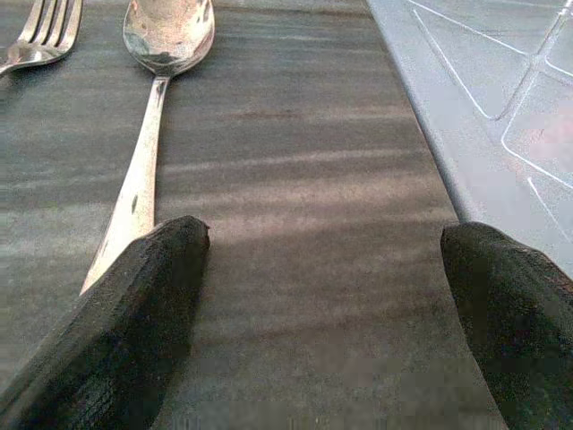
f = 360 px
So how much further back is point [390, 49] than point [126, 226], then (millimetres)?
Approximately 88 mm.
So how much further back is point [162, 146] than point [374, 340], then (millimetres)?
Approximately 33 mm.
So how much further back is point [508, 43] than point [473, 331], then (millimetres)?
Approximately 134 mm.
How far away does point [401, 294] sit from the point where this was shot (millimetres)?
Approximately 101 mm.
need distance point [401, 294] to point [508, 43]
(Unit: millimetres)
Approximately 198 mm.
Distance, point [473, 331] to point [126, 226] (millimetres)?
Approximately 94 mm.
